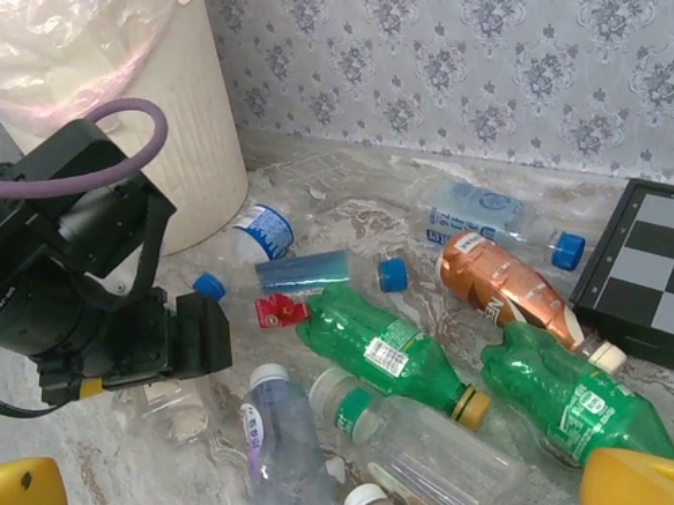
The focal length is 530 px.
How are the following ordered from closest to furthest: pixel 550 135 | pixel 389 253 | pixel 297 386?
pixel 297 386
pixel 389 253
pixel 550 135

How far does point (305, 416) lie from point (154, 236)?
18.0cm

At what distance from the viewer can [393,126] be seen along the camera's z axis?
28.35 inches

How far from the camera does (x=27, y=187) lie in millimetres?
232

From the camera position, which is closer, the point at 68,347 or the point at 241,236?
the point at 68,347

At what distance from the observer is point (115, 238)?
276 millimetres

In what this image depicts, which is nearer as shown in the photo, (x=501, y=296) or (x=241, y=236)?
(x=501, y=296)

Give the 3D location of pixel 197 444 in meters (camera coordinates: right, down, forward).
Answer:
(-0.116, 0.160, 0.427)

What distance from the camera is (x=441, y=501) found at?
0.318 m

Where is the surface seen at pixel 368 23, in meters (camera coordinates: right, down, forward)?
(0.037, -0.272, 0.643)

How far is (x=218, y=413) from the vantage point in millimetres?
446

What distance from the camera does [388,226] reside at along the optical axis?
23.45 inches

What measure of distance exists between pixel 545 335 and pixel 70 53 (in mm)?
443

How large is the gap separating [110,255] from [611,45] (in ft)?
1.690

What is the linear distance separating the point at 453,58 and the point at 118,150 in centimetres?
46.4

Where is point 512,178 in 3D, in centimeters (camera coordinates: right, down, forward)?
(20.3, -8.5, 62.3)

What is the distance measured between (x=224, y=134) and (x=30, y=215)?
0.380m

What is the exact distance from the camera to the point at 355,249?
57.5 cm

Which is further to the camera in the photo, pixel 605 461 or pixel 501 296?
pixel 501 296

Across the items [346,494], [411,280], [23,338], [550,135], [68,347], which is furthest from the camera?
[550,135]

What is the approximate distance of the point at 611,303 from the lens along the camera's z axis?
0.420 metres

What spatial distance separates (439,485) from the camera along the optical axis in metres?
0.323

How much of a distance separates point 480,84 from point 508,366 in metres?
0.373
